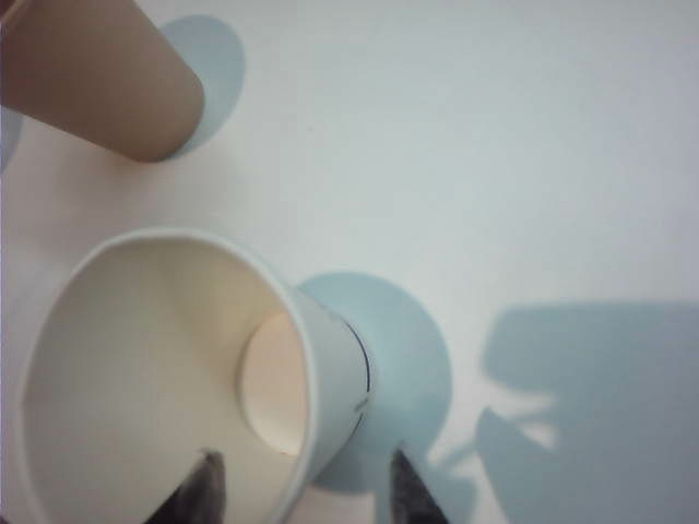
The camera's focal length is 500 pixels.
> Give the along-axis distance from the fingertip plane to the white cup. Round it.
~5 centimeters
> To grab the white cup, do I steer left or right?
left
